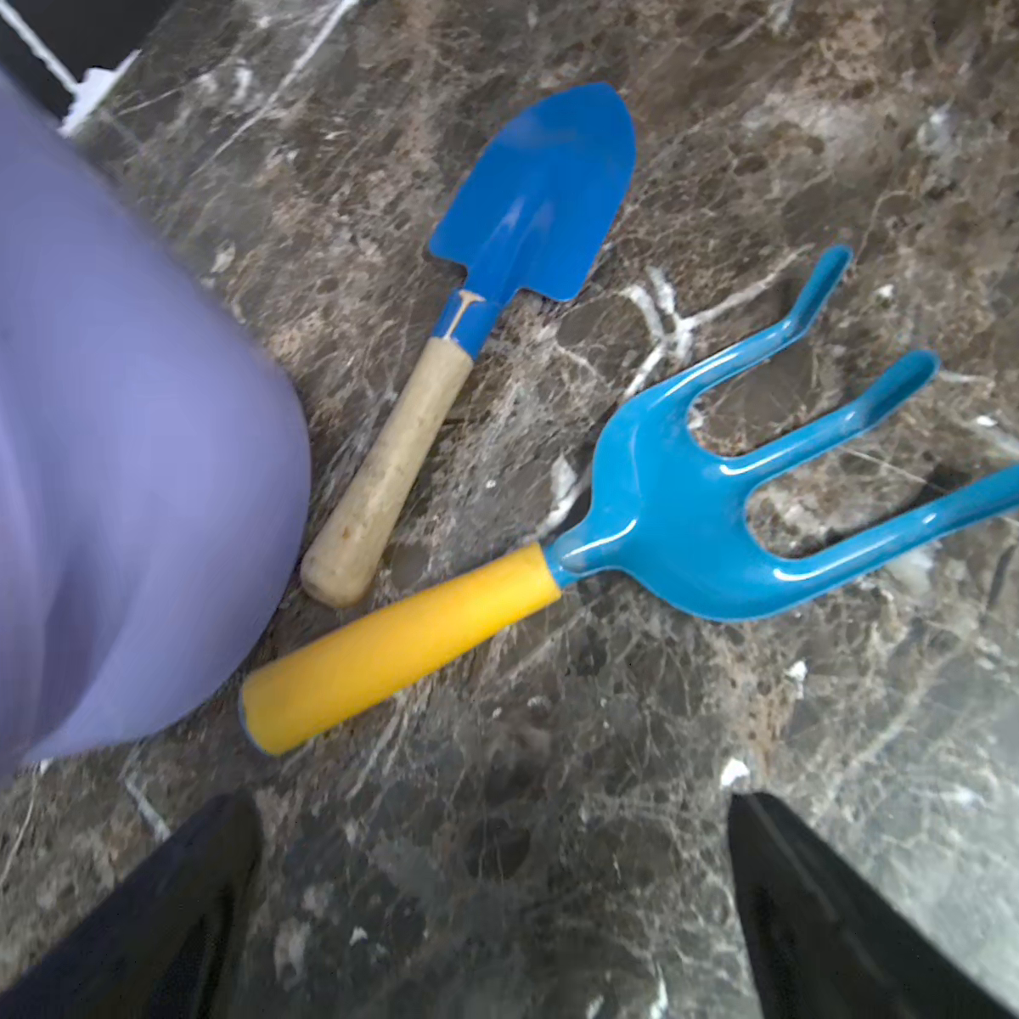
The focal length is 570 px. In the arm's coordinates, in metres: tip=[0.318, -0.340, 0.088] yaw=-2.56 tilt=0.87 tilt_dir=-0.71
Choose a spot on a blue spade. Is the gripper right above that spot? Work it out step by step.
Blue spade: at (526, 201)
Going straight down, the gripper lands at: (569, 778)
Error right in the image ≈ -0.003 m
Error up in the image ≈ 0.181 m
Image right, in the arm's axes = (cos(yaw), sin(yaw)) = (cos(-2.56), sin(-2.56)) = (-0.836, -0.549)
Image up, in the arm's axes = (-sin(yaw), cos(yaw)) = (0.549, -0.836)
Move = error right × image right + error up × image up = -0.003 × (-0.836, -0.549) + 0.181 × (0.549, -0.836) = (0.102, -0.150) m
Target = tip + move = (0.318, -0.340) + (0.102, -0.150) = (0.420, -0.490) m
Distance to move = √(0.102² + (-0.150)²) = 0.181 m
Lined up (within 0.02 m)? 0.181 ≥ 0.02, so no
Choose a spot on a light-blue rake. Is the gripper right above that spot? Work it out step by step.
Light-blue rake: at (705, 511)
Going straight down, the gripper lands at: (569, 778)
Error right in the image ≈ 0.045 m
Error up in the image ≈ 0.066 m
Image right, in the arm's axes = (cos(yaw), sin(yaw)) = (cos(-2.56), sin(-2.56)) = (-0.836, -0.549)
Image up, in the arm's axes = (-sin(yaw), cos(yaw)) = (0.549, -0.836)
Move = error right × image right + error up × image up = 0.045 × (-0.836, -0.549) + 0.066 × (0.549, -0.836) = (-0.001, -0.080) m
Target = tip + move = (0.318, -0.340) + (-0.001, -0.080) = (0.317, -0.420) m
Distance to move = √((-0.001)² + (-0.080)²) = 0.080 m
Lined up (within 0.02 m)? 0.080 ≥ 0.02, so no
